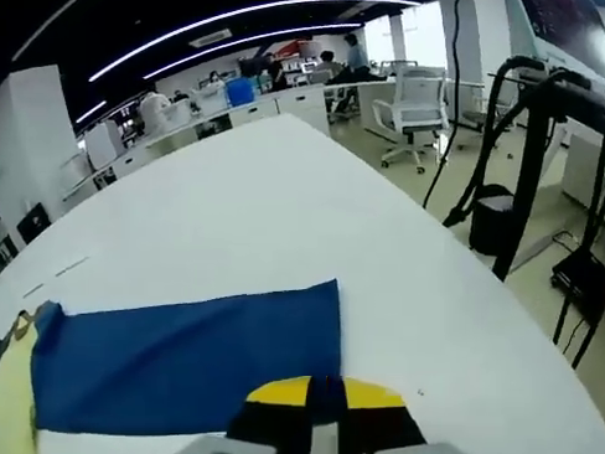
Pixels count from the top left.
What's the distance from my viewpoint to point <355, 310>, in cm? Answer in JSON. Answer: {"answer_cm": 13.7}
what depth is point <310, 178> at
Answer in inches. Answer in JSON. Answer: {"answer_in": 12.0}
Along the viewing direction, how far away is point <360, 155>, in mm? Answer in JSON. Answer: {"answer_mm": 2457}
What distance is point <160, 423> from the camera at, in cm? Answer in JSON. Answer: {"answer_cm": 9.5}
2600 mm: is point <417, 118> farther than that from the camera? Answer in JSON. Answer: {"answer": false}
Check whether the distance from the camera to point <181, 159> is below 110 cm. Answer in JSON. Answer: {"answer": true}
